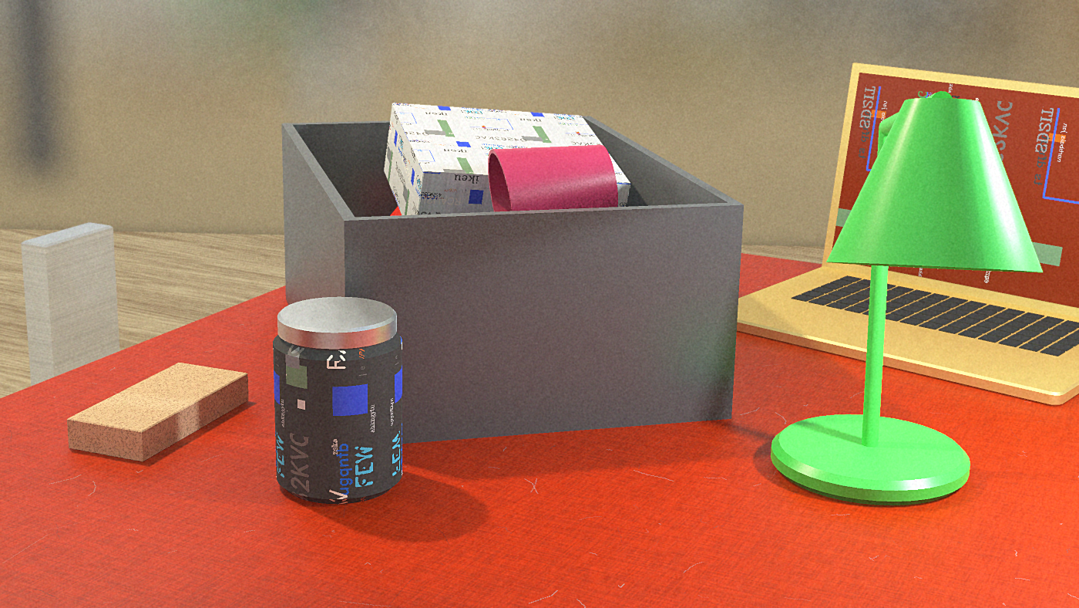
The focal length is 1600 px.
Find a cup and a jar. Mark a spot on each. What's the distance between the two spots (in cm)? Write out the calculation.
Cup: at (552, 178), depth ≈ 123.4 cm
Jar: at (337, 400), depth ≈ 104.4 cm
Difference in the image plane ≈ 21.3 cm
Depth difference = 123.4 − 104.4 = 19.0 cm
Total distance = √(difference in the image plane² + depth difference²) = √(21.3² + 19.0²) = 28.5 cm
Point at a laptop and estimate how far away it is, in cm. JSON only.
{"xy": [952, 307], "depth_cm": 151.4}
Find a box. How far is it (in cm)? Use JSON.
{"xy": [157, 411], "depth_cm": 116.6}
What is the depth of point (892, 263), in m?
0.827
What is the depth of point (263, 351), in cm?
138.2
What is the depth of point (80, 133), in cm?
492.2
